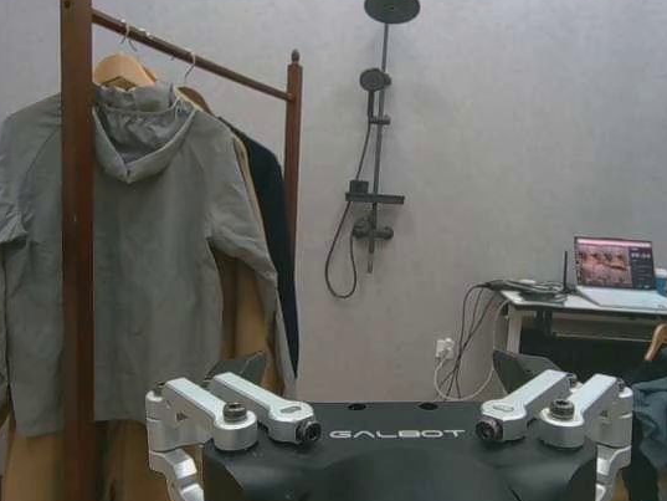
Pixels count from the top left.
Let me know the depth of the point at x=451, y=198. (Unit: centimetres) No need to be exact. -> 234
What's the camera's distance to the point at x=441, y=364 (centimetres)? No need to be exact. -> 241
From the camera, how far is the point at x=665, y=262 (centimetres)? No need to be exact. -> 226
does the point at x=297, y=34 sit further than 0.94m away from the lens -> Yes
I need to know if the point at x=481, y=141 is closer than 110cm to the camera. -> No
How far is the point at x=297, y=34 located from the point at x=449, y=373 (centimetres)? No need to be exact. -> 181
